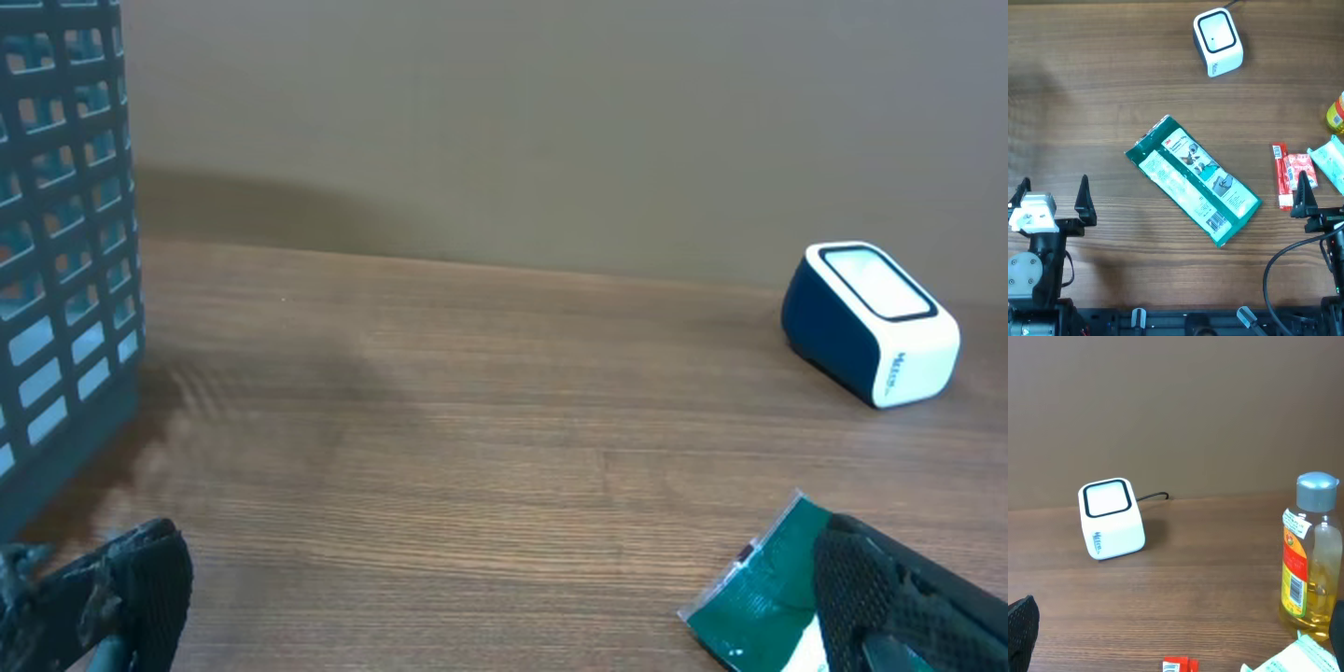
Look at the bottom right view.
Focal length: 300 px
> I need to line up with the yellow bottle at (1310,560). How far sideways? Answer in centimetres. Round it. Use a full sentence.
The sideways correction needed to align the end effector with the yellow bottle at (1310,560) is 11 cm right.
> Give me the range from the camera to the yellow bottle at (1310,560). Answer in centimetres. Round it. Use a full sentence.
The distance from the camera to the yellow bottle at (1310,560) comes out to 27 cm.
